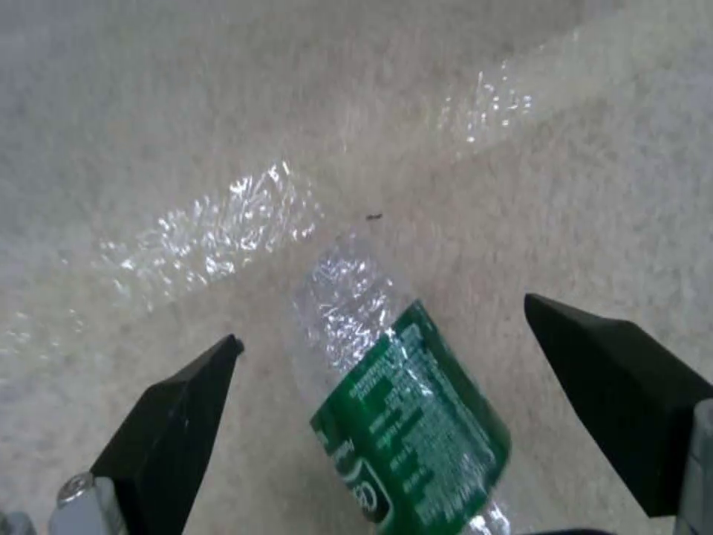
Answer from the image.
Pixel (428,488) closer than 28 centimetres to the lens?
Yes
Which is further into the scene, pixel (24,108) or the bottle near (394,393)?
Pixel (24,108)
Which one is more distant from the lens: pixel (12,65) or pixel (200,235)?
Pixel (12,65)
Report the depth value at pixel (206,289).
About 19.5 centimetres
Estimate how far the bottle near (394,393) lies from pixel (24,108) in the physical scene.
About 26.5 centimetres
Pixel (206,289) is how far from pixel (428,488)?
About 13.7 centimetres
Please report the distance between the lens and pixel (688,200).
About 21.2 centimetres
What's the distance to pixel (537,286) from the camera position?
About 19.6 centimetres
